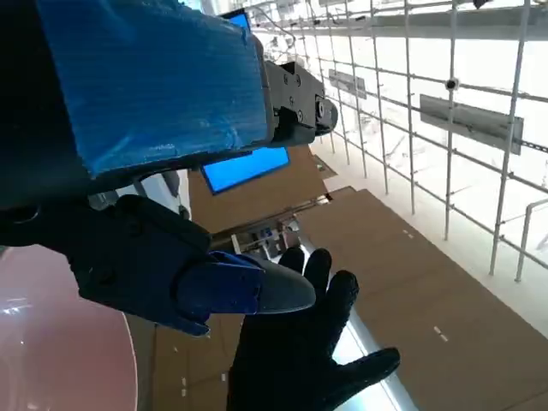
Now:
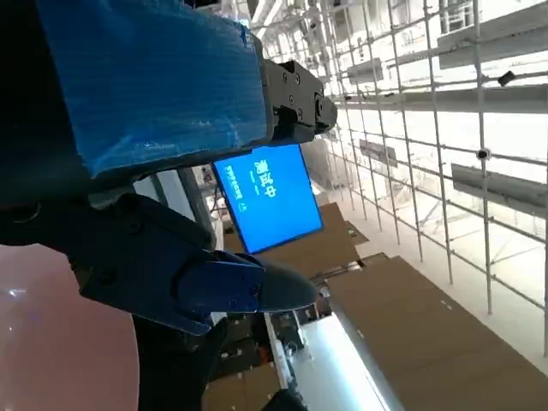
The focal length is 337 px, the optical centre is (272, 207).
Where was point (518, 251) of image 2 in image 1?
[476, 181]
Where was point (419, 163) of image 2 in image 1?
[388, 95]
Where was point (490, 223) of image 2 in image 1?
[453, 154]
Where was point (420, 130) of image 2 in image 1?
[391, 58]
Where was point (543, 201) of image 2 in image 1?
[504, 133]
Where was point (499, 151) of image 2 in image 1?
[468, 81]
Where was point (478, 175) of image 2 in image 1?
[445, 107]
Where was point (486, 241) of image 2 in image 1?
[448, 173]
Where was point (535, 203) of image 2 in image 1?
[497, 134]
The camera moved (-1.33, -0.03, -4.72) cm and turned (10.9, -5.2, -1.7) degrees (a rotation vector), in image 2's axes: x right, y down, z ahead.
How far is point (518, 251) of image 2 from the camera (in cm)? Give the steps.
In image 1: (476, 181)
Lens distortion: small
With the camera's turn undone = (476, 181) rotated by (-10.9, 5.2, 1.7) degrees = (521, 253)
Parallax in x = 521 − 518 = 3 px, too small to triangulate
Estimated depth ≈ 272.4 cm
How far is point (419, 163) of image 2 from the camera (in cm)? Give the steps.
In image 1: (388, 95)
Lens distortion: small
With the camera's turn undone = (388, 95) rotated by (-10.9, 5.2, 1.7) degrees = (420, 164)
Parallax in x = 420 − 419 = 1 px, too small to triangulate
Estimated depth ≈ 379.1 cm
